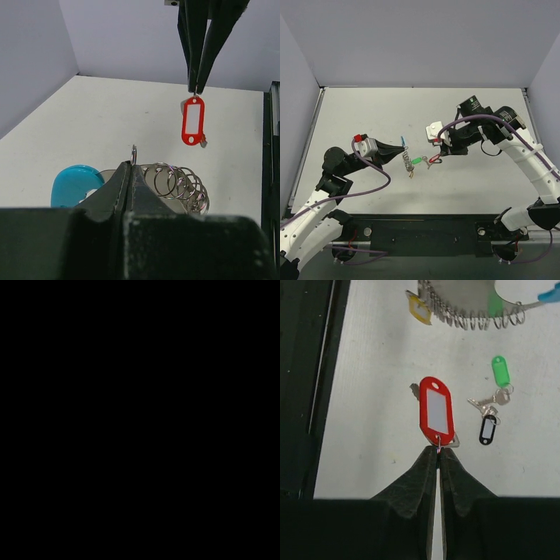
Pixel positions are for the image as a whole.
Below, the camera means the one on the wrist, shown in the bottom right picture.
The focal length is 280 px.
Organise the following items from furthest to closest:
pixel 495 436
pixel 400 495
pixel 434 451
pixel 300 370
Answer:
1. pixel 495 436
2. pixel 300 370
3. pixel 434 451
4. pixel 400 495

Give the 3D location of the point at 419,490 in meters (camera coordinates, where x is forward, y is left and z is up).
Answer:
(0.088, 0.000, -0.022)

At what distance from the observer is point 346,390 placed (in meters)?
0.414

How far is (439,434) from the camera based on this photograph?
0.497 ft

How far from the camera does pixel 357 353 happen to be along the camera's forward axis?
1.344 ft

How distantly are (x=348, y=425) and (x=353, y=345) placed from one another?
0.115m

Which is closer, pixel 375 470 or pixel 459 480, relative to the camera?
pixel 459 480

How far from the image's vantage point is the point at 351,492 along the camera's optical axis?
0.429 meters

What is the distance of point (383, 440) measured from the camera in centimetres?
42.4

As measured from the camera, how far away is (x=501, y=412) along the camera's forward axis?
43.2cm

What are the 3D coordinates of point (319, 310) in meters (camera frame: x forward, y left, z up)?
(0.401, 0.140, 0.153)

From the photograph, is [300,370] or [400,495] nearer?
[400,495]

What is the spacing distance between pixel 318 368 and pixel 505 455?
1.024 ft

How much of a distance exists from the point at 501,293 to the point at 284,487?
0.431 meters

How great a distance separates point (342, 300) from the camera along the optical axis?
0.405 m

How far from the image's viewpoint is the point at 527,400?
0.432 meters

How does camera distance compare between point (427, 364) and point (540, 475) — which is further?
point (540, 475)

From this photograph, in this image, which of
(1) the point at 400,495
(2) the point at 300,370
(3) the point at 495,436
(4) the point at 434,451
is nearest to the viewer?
(1) the point at 400,495

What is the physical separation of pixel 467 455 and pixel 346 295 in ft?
0.970

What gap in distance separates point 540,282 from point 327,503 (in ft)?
1.584

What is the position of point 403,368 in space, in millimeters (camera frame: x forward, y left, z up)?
(415, 24, 76)

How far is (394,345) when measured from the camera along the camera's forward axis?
1.350 feet

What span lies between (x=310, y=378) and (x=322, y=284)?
0.132 m
